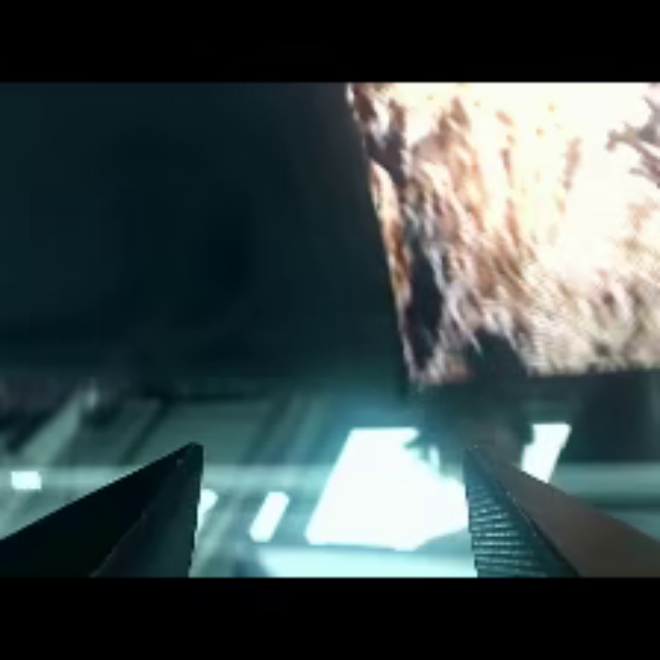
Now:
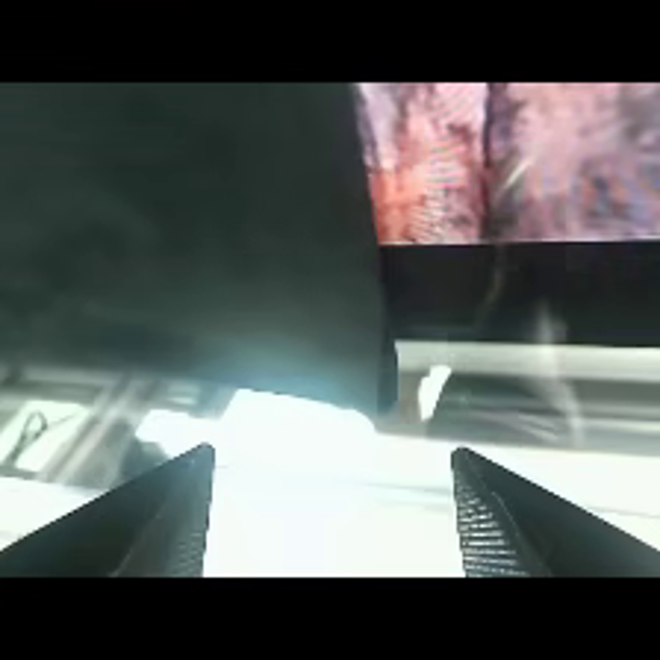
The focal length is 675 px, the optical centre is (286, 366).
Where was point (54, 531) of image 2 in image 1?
on the gripper
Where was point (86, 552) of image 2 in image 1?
on the gripper
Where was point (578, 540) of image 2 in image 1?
on the gripper
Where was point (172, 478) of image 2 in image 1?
on the gripper
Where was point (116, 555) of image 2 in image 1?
on the gripper
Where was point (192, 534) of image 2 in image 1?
on the gripper
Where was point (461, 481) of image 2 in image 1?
on the gripper
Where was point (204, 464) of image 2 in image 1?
on the gripper
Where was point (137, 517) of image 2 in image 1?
on the gripper
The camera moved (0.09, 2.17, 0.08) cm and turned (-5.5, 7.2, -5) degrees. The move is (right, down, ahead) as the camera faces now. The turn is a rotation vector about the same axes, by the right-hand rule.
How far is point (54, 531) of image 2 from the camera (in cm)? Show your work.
Match in image 1: it moves with the camera, so can't triangulate
Estimated depth ≈ 11.3 cm
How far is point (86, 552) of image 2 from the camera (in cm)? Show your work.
Match in image 1: it moves with the camera, so can't triangulate
Estimated depth ≈ 10.6 cm
